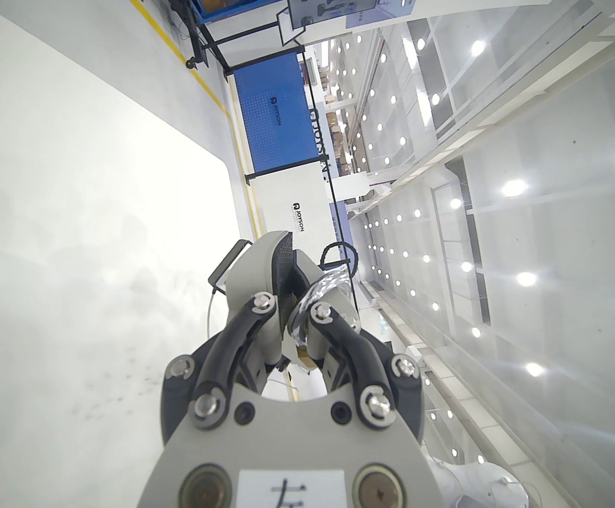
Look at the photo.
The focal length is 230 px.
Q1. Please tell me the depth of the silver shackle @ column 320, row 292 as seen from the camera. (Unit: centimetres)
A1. 11.5 cm

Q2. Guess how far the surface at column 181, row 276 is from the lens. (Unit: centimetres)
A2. 38.8 cm

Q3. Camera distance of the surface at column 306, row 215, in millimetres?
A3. 3076 mm

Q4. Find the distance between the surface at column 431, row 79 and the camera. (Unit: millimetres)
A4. 4298 mm

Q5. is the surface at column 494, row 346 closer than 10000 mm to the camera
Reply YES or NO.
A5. YES

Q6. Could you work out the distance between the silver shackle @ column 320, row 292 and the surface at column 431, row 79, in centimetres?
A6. 601.9 cm

